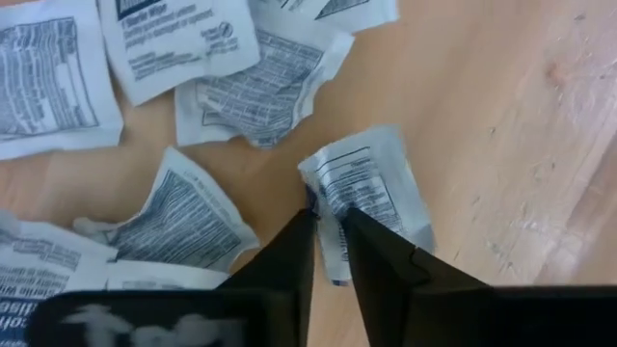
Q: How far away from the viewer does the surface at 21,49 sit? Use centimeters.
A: 9.0
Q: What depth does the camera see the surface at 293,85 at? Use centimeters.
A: 8.9
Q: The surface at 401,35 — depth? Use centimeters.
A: 10.3
